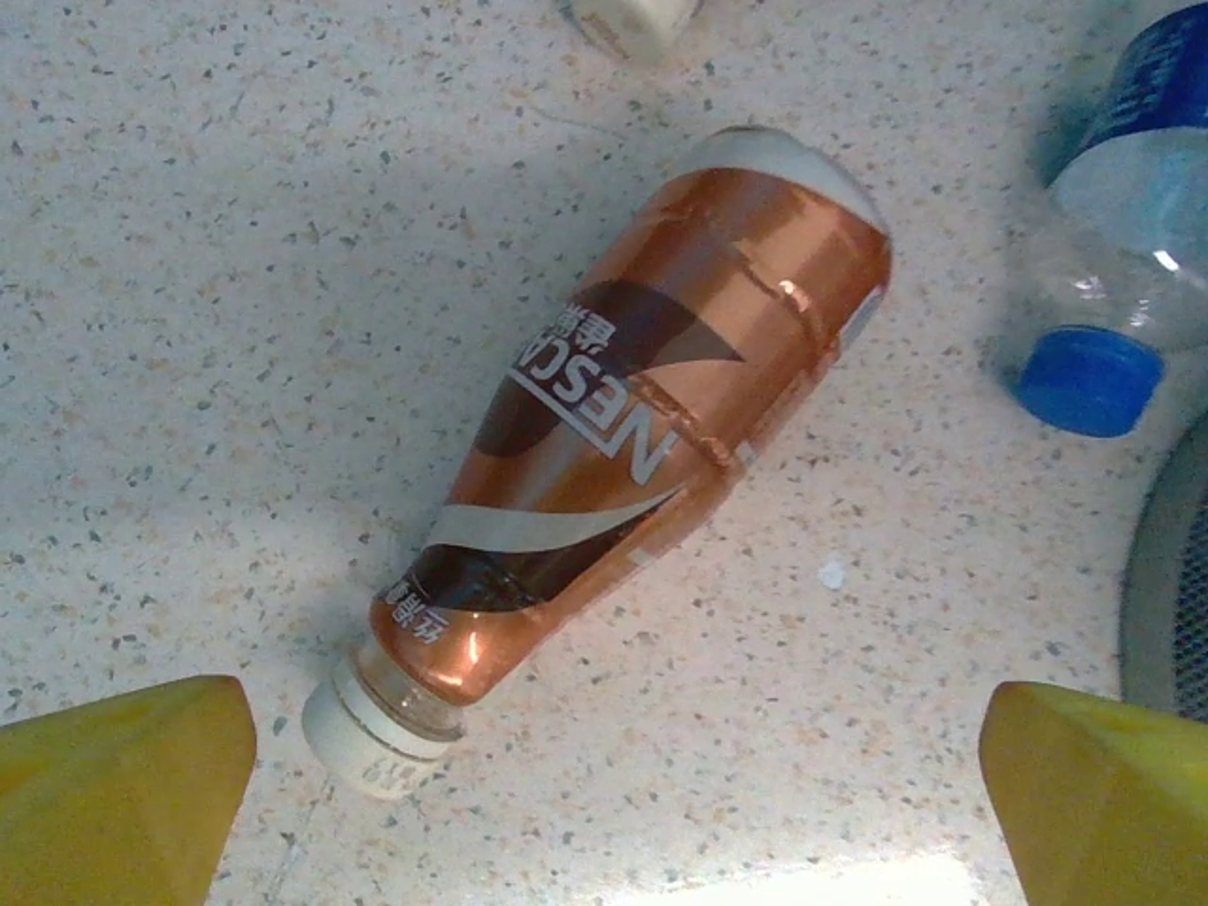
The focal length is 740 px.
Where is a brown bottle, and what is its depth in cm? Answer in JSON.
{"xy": [627, 419], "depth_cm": 14.4}
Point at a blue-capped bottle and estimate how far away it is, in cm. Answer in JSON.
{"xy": [1118, 250], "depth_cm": 19.7}
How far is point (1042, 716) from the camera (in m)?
0.08
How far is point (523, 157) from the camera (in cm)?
20.5
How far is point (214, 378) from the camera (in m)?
0.18
